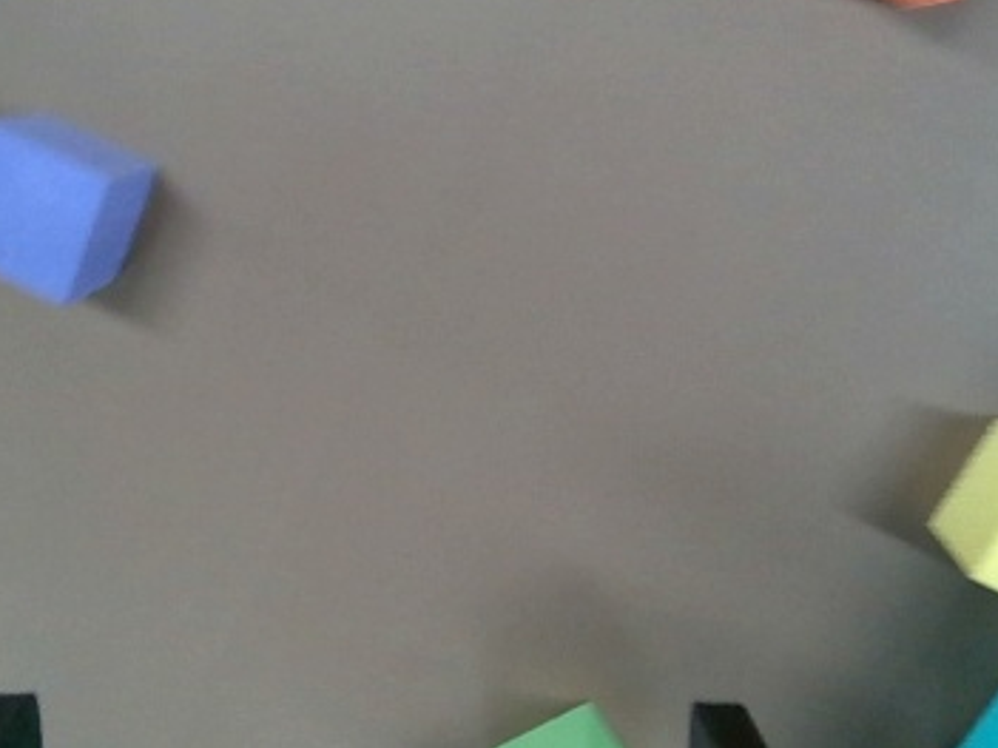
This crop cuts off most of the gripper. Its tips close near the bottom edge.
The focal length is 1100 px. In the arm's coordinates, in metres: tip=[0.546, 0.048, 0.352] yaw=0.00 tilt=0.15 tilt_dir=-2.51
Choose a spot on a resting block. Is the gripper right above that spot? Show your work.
Resting block: at (46, 209)
Going straight down, the gripper lands at: (512, 295)
Error right in the image ≈ -0.194 m
Error up in the image ≈ 0.047 m
Image right, in the arm's axes = (cos(yaw), sin(yaw)) = (cos(0.00), sin(0.00)) = (1.000, 0.000)
Image up, in the arm's axes = (-sin(yaw), cos(yaw)) = (0.000, 1.000)
Move = error right × image right + error up × image up = -0.194 × (1.000, 0.000) + 0.047 × (0.000, 1.000) = (-0.194, 0.047) m
Target = tip + move = (0.546, 0.048) + (-0.194, 0.047) = (0.352, 0.095) m
Distance to move = √((-0.194)² + 0.047²) = 0.200 m
Lined up (within 0.02 m)? 0.200 ≥ 0.02, so no
